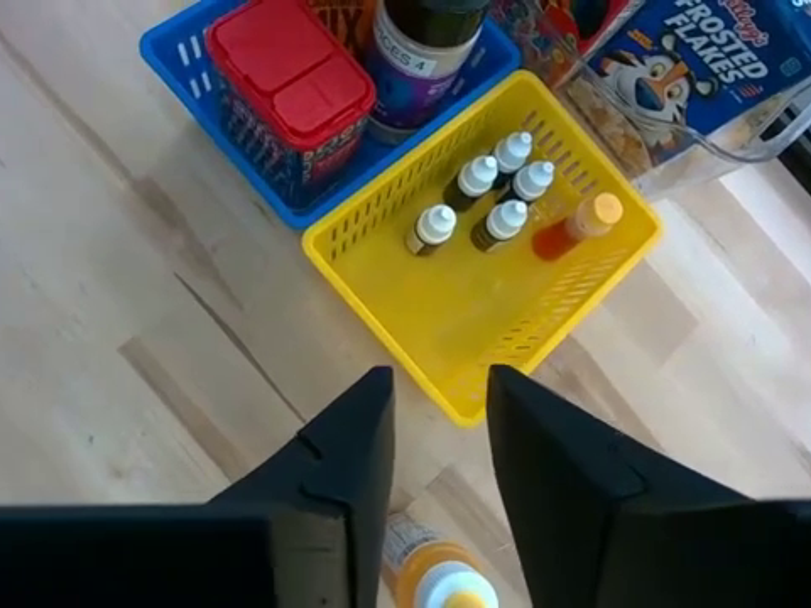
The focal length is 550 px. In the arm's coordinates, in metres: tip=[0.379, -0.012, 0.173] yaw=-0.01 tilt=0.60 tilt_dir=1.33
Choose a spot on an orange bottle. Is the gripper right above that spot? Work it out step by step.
Orange bottle: pixel (421, 580)
Going straight down, the gripper lands at: (365, 415)
Gap right in the picture: about 0.014 m
Gap up in the picture: about -0.060 m
Picture right, in the arm's axes = (cos(yaw), sin(yaw)) = (cos(-0.01), sin(-0.01)) = (1.000, -0.010)
Picture up, in the arm's axes = (-sin(yaw), cos(yaw)) = (0.010, 1.000)
Move = gap right * picture right + gap up * picture up = 0.014 * (1.000, -0.010) + (-0.060) * (0.010, 1.000) = (0.013, -0.060) m
Target = tip + move = (0.379, -0.012) + (0.013, -0.060) = (0.392, -0.072) m
Distance to move = sqrt(0.013^2 + (-0.060)^2) = 0.061 m
Lined up (within 0.02 m)? 0.061 >= 0.02, so no
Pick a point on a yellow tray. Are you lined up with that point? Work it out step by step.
Yellow tray: pixel (539, 330)
Going straight down, the gripper lands at: (365, 415)
Gap right in the picture: about 0.083 m
Gap up in the picture: about 0.042 m
Picture right, in the arm's axes = (cos(yaw), sin(yaw)) = (cos(-0.01), sin(-0.01)) = (1.000, -0.010)
Picture up, in the arm's axes = (-sin(yaw), cos(yaw)) = (0.010, 1.000)
Move = gap right * picture right + gap up * picture up = 0.083 * (1.000, -0.010) + 0.042 * (0.010, 1.000) = (0.083, 0.041) m
Target = tip + move = (0.379, -0.012) + (0.083, 0.041) = (0.462, 0.029) m
Distance to move = sqrt(0.083^2 + 0.041^2) = 0.093 m
Lined up (within 0.02 m)? 0.093 >= 0.02, so no
